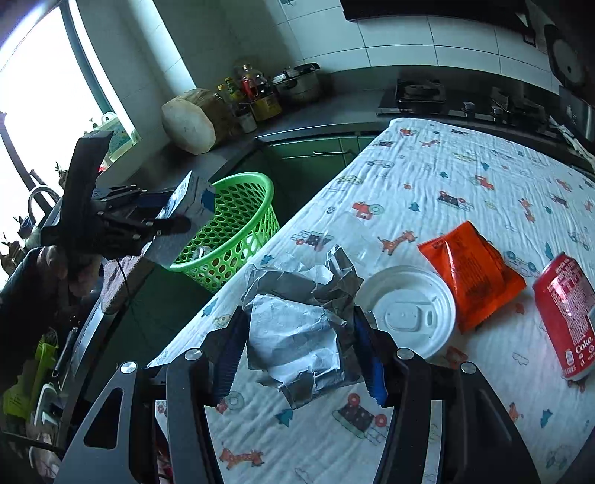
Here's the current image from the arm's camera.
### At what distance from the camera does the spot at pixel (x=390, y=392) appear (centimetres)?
Approx. 6 cm

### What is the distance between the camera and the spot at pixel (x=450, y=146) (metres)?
Approx. 0.34 m

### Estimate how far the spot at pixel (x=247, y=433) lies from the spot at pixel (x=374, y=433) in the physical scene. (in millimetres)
Approx. 115 mm

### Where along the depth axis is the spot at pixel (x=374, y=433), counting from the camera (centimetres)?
Approx. 13 cm

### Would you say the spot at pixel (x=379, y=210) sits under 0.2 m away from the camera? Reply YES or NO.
NO

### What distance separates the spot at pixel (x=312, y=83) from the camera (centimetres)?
Approx. 83 cm

